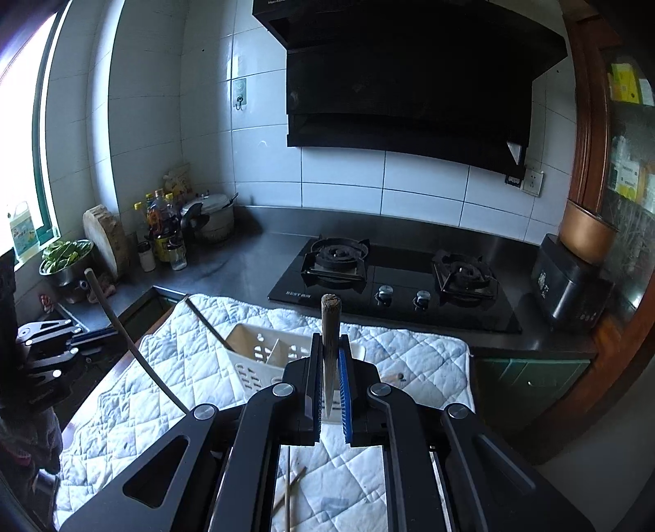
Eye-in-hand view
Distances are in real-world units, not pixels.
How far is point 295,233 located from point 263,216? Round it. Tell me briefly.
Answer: It's about 6 inches.
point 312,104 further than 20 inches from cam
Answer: Yep.
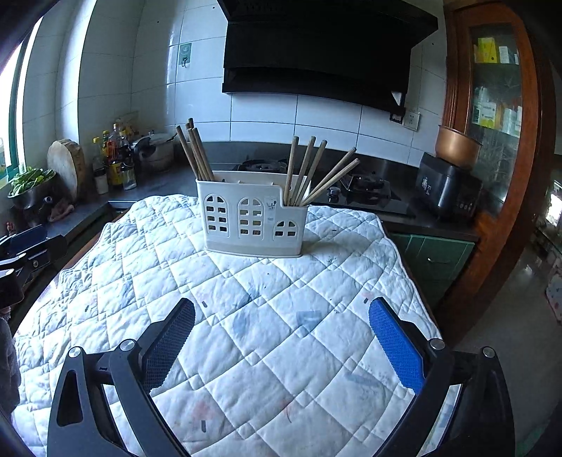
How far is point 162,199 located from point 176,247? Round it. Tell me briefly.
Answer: It's about 11 inches.
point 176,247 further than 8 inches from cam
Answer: Yep.
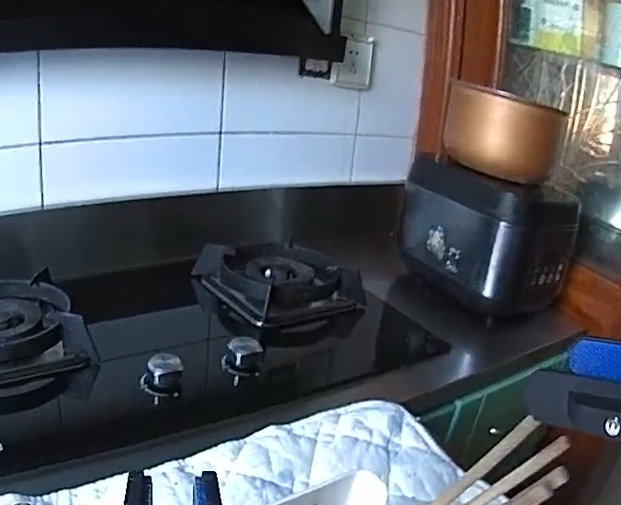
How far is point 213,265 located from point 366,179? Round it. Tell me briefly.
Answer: It's about 20 inches.
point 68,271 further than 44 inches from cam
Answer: Nope.
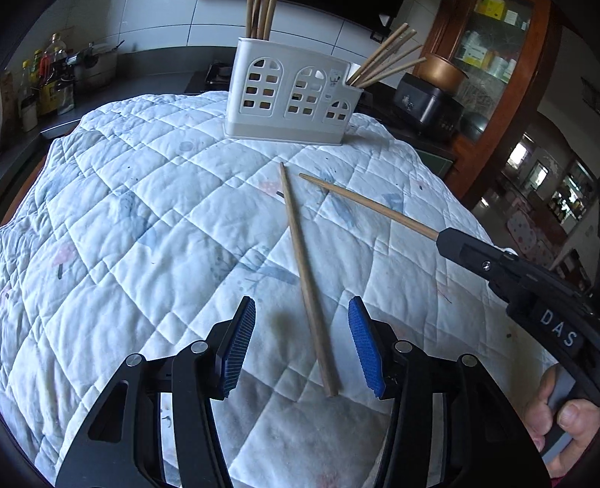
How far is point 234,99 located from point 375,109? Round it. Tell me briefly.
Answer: It's about 31 inches.
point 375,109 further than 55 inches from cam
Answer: Nope.
